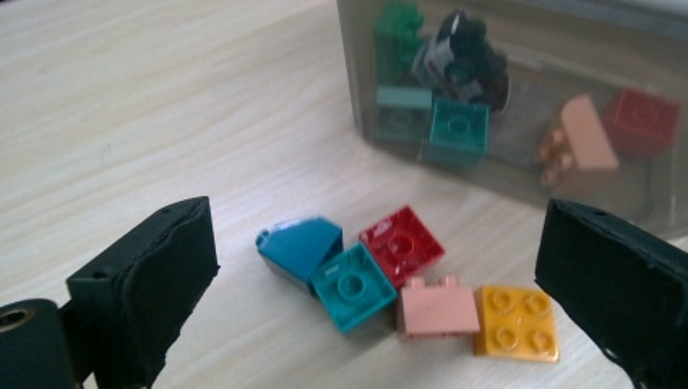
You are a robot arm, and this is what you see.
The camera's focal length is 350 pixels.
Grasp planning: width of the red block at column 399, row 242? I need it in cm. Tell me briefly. It measures about 2.9 cm.
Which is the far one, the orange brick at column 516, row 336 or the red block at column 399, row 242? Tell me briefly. The red block is further away.
